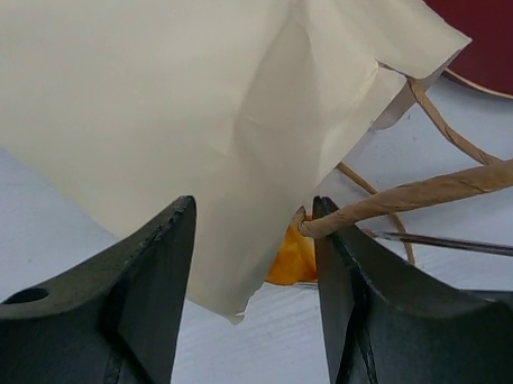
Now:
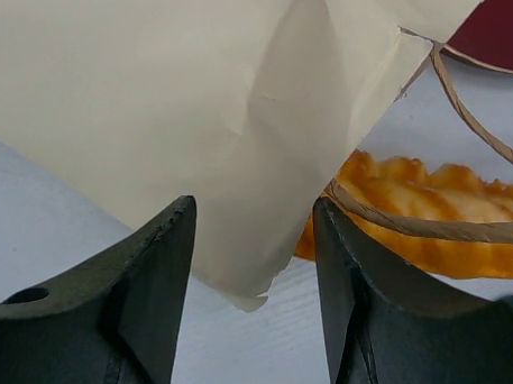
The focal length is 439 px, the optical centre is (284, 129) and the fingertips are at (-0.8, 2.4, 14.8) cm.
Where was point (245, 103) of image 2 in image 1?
[231, 125]
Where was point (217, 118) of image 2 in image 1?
[205, 137]
